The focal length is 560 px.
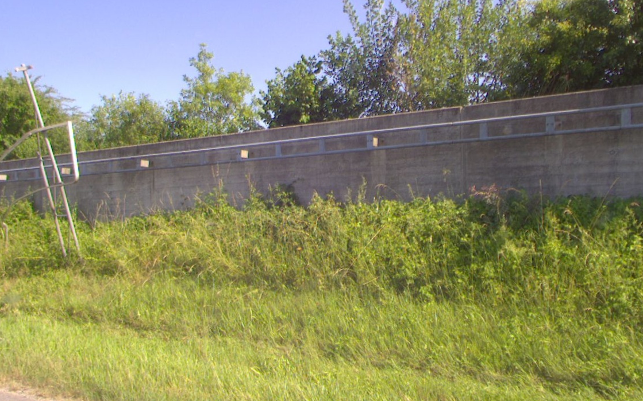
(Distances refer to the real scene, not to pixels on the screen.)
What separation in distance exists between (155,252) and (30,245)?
3241mm

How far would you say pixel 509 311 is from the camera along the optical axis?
6.27 metres

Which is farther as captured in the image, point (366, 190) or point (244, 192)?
point (244, 192)

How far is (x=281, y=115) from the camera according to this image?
1160 centimetres

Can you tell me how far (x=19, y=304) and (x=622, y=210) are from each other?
9.07 meters

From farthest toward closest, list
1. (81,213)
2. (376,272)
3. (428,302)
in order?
(81,213) > (376,272) > (428,302)

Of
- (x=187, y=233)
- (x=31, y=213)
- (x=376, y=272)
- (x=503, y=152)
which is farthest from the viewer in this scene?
(x=31, y=213)

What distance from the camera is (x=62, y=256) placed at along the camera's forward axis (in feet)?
34.3

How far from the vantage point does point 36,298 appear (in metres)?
9.40

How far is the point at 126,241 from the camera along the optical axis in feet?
32.5

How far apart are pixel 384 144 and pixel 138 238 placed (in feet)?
15.9

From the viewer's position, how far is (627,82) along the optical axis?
27.3 ft

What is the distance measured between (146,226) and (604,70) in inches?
318

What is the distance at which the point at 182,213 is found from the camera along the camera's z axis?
35.3 feet

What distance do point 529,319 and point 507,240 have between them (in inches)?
40.0

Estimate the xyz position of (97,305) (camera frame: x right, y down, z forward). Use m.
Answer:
(-3.46, 1.56, 8.52)

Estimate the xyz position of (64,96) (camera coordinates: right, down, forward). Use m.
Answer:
(-10.63, -4.15, 22.98)

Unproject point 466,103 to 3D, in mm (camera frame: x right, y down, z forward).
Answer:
(2288, -1468, 9059)

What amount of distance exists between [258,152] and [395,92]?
2.82m

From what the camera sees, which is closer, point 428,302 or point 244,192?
point 428,302

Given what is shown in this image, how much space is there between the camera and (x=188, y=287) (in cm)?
848

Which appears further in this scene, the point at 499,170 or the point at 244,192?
the point at 244,192

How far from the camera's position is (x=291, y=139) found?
378 inches
